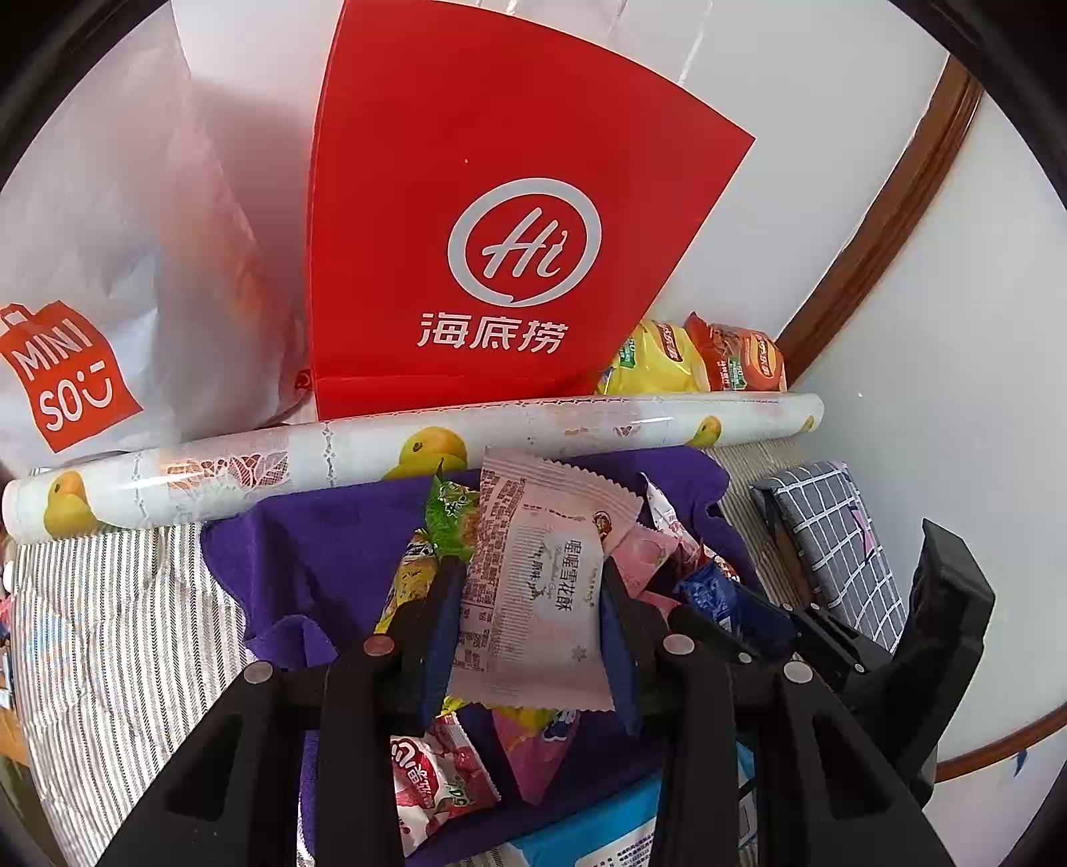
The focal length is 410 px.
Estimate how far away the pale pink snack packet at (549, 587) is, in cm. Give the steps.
Actual size ≈ 3.6 cm
Opposite edges: (467, 574), (599, 595)
Size in pixels = √((599 − 467)² + (595 − 574)²) = 134 px
Depth = focal length × actual size / size in pixels = 410 × 3.6 / 134 = 11.0 cm
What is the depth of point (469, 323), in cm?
23.7
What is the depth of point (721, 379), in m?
0.443
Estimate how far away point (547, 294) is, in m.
0.230
